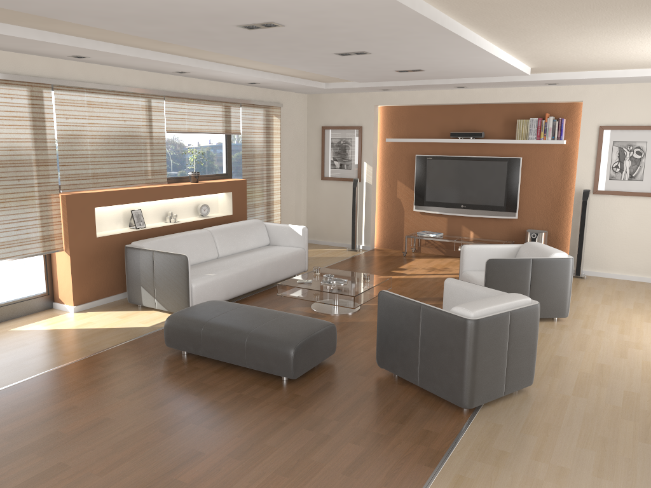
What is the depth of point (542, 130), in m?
7.780
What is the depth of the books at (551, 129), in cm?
775.4
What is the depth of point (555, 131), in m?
7.723
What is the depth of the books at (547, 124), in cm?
778.3
